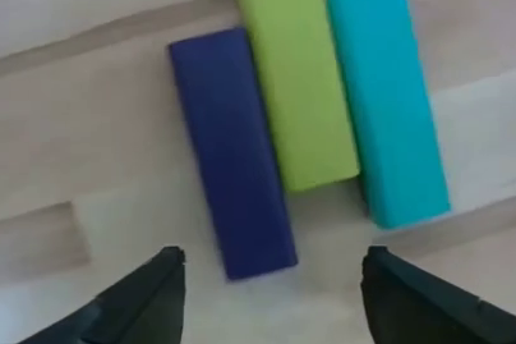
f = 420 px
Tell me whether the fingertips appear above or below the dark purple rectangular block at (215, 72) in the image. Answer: Below.
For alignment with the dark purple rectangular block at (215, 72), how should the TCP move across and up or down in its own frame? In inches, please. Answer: Left: 0.7 inches and up: 1.8 inches.
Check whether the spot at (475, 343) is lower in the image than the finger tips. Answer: Yes.
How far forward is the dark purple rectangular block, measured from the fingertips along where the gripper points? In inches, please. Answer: Approximately 1.2 inches.
